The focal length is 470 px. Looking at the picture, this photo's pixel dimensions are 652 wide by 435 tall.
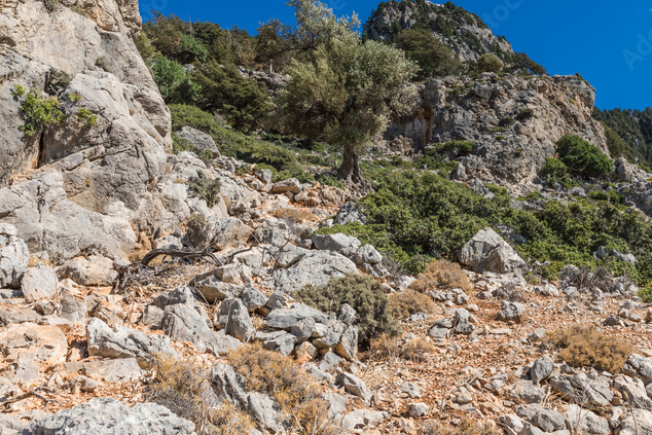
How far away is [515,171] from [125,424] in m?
26.2

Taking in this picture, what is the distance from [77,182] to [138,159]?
3.87 ft

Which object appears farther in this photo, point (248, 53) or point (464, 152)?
point (248, 53)

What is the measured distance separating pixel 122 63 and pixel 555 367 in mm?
12176

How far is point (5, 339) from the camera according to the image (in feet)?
17.5

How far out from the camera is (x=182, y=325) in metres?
6.14

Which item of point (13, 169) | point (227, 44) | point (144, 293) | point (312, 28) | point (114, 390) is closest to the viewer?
point (114, 390)

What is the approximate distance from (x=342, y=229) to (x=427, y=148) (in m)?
19.6

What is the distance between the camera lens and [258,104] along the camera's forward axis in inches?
1152

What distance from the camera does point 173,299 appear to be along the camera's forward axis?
6855mm

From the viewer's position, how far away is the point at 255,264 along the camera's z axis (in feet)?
31.2

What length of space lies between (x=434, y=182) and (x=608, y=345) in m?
11.0

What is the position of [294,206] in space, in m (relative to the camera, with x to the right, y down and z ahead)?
(-0.88, -0.38, 15.05)

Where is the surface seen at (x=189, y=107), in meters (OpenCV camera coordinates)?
(-6.80, -5.72, 25.46)

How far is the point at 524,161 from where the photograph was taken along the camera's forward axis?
26.1 metres

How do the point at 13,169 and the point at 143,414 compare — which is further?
the point at 13,169

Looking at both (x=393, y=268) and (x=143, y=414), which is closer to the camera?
(x=143, y=414)

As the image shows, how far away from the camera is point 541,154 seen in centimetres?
2778

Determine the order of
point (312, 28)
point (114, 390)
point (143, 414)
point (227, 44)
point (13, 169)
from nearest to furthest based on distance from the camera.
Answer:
point (143, 414), point (114, 390), point (13, 169), point (312, 28), point (227, 44)

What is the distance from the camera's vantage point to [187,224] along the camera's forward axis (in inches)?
426

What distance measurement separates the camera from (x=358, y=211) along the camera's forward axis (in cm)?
1380

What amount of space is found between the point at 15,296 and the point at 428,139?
28.3 metres

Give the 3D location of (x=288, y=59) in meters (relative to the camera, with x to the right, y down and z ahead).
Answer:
(-2.02, -9.32, 27.91)
